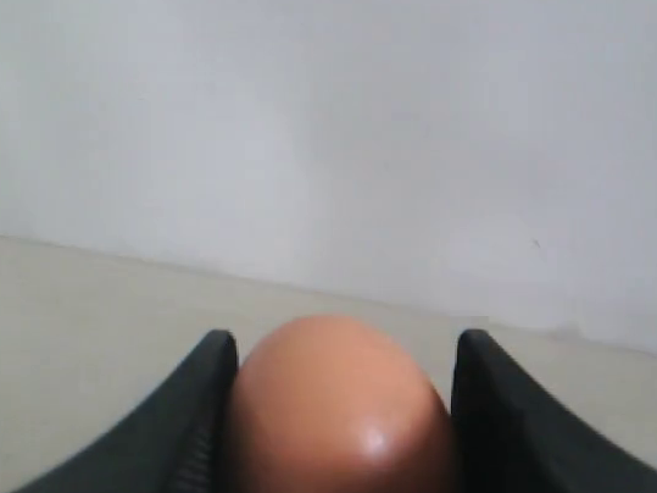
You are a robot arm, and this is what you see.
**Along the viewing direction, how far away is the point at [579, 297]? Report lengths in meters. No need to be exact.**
0.39 meters.

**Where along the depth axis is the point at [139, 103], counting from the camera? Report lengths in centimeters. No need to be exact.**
53 centimeters.

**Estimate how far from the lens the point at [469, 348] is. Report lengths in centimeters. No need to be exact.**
11 centimeters.

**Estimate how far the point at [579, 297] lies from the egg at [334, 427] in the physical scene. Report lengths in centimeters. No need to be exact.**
33 centimeters.

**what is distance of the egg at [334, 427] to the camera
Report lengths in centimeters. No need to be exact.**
10 centimeters.

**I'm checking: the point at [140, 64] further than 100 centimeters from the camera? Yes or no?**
No.

